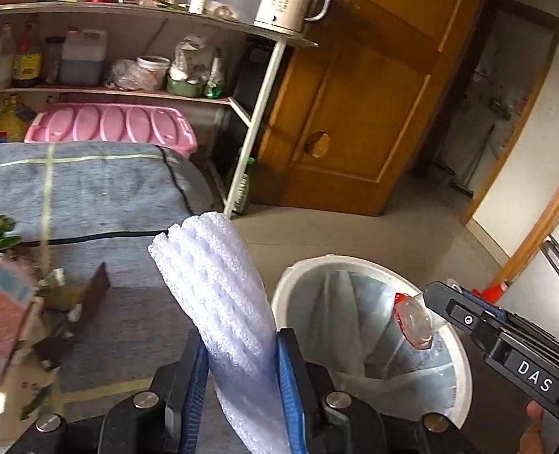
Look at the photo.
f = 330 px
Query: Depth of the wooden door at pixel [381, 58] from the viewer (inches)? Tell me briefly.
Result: 45.6 inches from the camera.
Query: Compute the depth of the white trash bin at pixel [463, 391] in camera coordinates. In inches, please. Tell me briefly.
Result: Estimated at 10.9 inches.
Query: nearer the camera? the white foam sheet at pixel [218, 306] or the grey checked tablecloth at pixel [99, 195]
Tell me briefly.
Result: The white foam sheet, I think.
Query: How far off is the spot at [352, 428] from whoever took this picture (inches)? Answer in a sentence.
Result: I'd say 2.5 inches.
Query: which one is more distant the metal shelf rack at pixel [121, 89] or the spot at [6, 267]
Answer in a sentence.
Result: The metal shelf rack at pixel [121, 89] is the farther one.
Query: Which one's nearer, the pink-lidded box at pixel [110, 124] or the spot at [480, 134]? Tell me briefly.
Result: The pink-lidded box at pixel [110, 124].
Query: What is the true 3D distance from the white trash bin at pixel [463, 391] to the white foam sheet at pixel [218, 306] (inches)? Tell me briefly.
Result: Somewhere around 12.3 inches.
